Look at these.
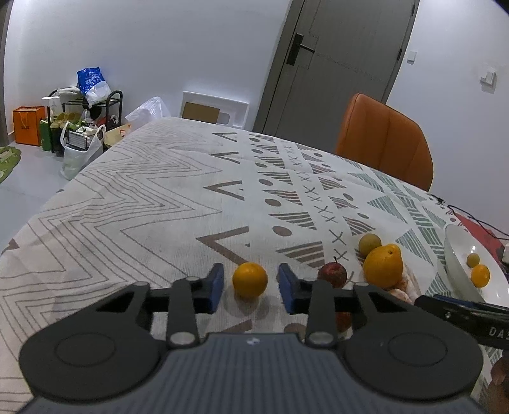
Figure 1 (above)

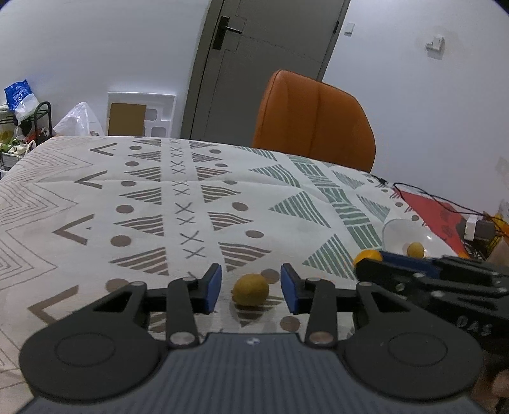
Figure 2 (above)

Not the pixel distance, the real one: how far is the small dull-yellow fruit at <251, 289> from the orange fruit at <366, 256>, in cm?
8.9 centimetres.
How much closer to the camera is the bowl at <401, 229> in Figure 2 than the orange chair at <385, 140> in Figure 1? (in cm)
44.0 centimetres.
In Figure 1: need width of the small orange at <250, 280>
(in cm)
2.4 centimetres.
